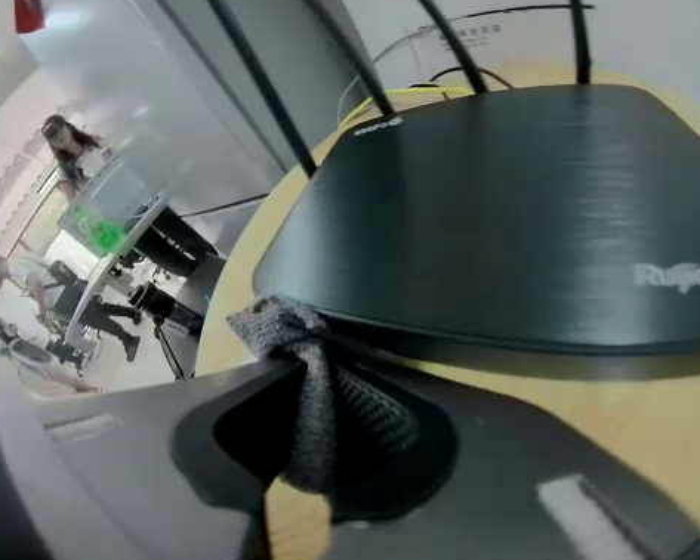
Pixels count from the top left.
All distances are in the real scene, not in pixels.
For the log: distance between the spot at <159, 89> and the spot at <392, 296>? That's roughly 42cm.
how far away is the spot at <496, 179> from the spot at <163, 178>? Around 67cm, point to point.
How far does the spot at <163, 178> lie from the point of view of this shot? The camera is 42cm from the spot at <163, 178>.
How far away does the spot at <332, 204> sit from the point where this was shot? About 12cm.
